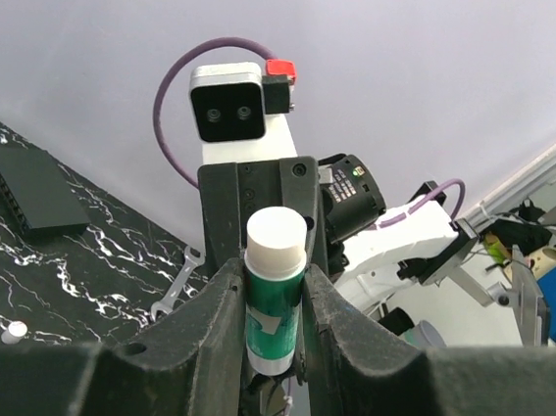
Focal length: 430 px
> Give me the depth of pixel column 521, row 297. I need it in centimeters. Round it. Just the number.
93
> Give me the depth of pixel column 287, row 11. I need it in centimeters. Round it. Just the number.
67
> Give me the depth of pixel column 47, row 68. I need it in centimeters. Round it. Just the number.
72
